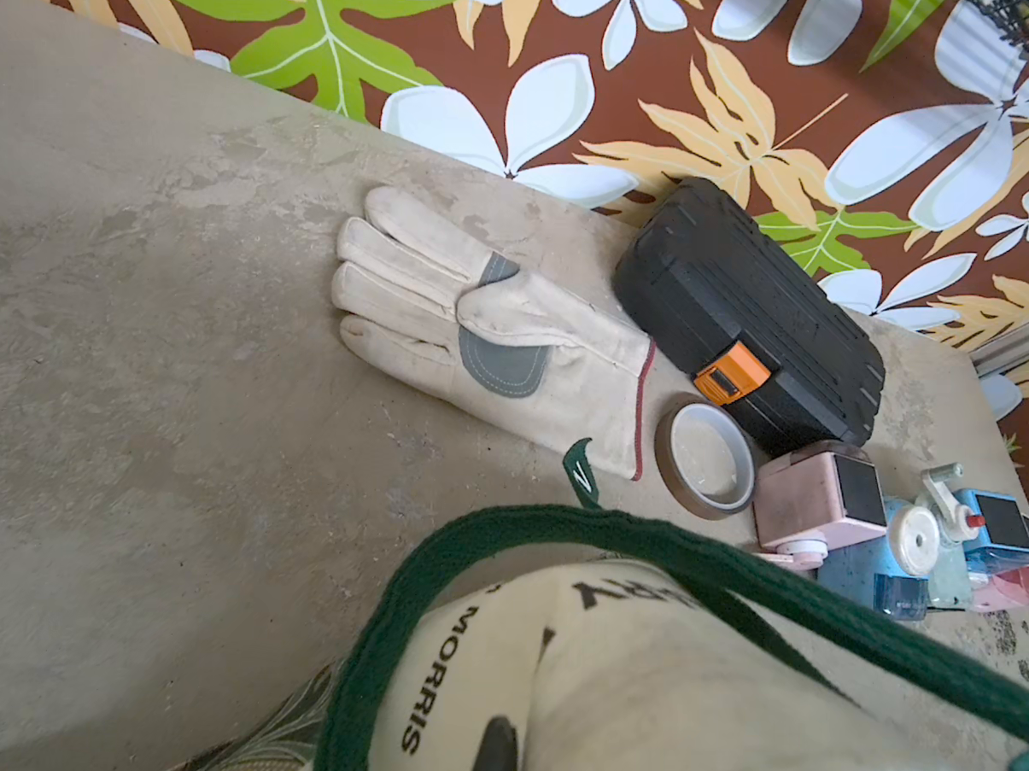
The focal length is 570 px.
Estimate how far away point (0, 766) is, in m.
0.226
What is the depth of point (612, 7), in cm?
39.3
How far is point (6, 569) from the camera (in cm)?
24.9
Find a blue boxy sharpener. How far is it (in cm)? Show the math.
Position in the image: (1002, 550)
Opposite edges: (991, 493), (1002, 572)
Span in the image = √((1002 − 991)² + (572 − 493)²) = 80 px
Real span ≈ 6.3 cm
Depth = focal length × real span ÷ span in the image = 570 × 6.3 ÷ 80 = 44.9 cm
